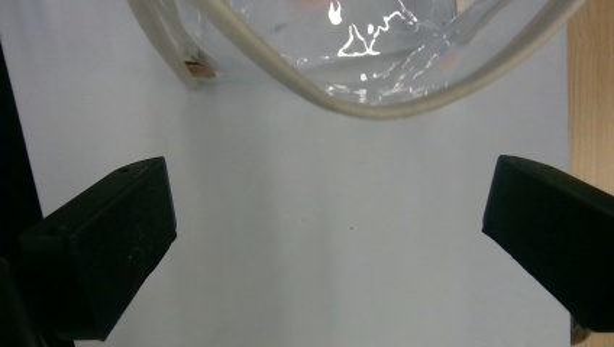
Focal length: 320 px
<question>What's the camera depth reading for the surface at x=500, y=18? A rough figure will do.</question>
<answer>11 inches</answer>
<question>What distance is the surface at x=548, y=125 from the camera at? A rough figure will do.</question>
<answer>11 inches</answer>
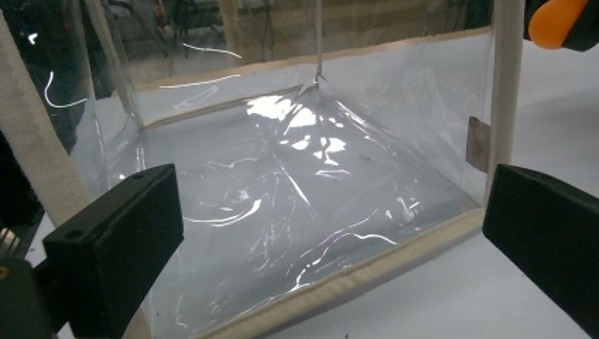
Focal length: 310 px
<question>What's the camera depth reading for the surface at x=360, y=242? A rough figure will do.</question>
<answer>7 inches</answer>
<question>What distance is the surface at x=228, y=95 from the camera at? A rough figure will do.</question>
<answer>14 inches</answer>
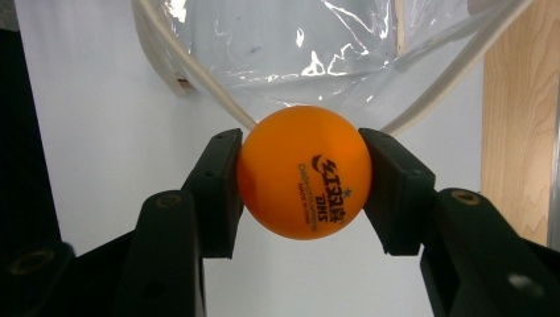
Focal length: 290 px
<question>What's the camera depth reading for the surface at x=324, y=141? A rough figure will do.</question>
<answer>3 inches</answer>
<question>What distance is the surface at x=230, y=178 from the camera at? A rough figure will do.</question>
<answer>3 inches</answer>
